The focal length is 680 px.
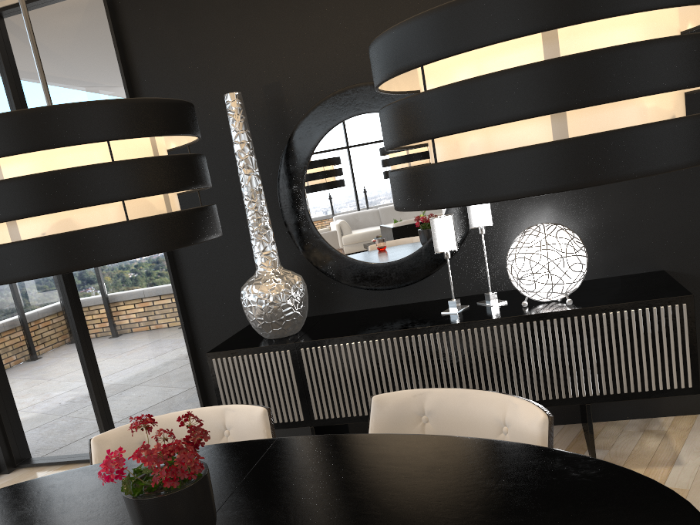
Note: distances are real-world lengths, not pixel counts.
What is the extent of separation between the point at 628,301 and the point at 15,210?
252cm

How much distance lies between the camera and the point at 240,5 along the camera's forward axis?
3671 millimetres

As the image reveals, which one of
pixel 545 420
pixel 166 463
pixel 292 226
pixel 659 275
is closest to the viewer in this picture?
pixel 166 463

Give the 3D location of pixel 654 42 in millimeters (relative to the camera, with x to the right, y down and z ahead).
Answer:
(371, -266, 867)

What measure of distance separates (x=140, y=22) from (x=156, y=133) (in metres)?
2.93

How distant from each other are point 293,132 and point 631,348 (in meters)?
1.99

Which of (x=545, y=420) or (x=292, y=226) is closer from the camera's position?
(x=545, y=420)

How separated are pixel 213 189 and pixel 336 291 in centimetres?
89

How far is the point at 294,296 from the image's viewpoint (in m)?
3.37

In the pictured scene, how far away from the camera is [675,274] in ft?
11.1

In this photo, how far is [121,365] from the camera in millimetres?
4187

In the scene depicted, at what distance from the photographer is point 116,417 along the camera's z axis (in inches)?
168

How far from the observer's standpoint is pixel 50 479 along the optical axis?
2.00 metres

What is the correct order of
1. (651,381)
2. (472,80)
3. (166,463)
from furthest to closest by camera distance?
(651,381), (166,463), (472,80)

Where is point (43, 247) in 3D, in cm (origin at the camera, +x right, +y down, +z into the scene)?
(-49, -2, 110)

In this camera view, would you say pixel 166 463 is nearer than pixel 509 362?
Yes

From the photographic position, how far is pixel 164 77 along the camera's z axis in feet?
12.6

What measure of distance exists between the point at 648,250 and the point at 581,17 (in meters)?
2.82

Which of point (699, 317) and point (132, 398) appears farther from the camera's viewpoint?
point (132, 398)

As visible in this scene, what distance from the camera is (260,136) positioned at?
12.3 ft

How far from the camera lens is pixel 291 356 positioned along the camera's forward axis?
10.8ft

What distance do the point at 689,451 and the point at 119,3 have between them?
3672 mm

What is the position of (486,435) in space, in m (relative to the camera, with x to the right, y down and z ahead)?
(0.40, 0.50, 1.94)
